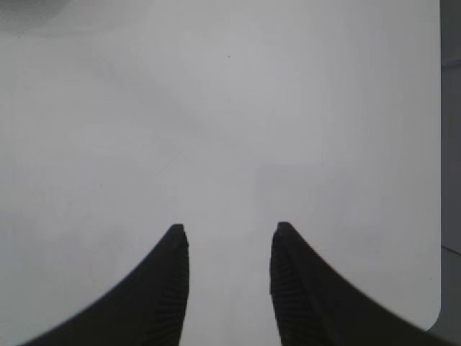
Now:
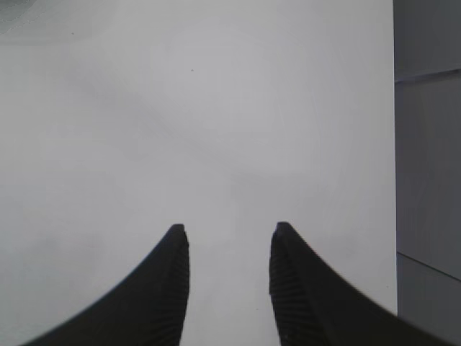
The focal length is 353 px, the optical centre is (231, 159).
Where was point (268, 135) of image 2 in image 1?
[305, 121]
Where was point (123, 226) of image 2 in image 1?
[162, 212]
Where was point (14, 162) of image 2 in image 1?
[59, 149]
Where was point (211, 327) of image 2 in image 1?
[248, 313]
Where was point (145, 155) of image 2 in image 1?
[183, 142]
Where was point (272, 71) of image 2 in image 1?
[310, 55]
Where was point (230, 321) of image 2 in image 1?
[267, 308]
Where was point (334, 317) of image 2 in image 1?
on the gripper
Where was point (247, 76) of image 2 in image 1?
[284, 61]
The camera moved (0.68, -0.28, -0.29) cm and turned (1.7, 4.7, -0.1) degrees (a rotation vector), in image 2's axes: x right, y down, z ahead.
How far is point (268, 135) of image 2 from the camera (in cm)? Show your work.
Same point in image 1: (305, 121)
Lens distortion: small
Without the rotation = (305, 121) rotated by (-1.7, -4.7, 0.1) degrees = (275, 132)
Parallax in x = 275 − 268 = 7 px, too small to triangulate
Depth ≈ 34.8 cm
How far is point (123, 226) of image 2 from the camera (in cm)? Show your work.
Same point in image 1: (162, 212)
Lens distortion: small
Without the rotation = (162, 212) rotated by (-1.7, -4.7, 0.1) degrees = (131, 224)
Parallax in x = 131 − 123 = 8 px, too small to triangulate
Depth ≈ 31.2 cm
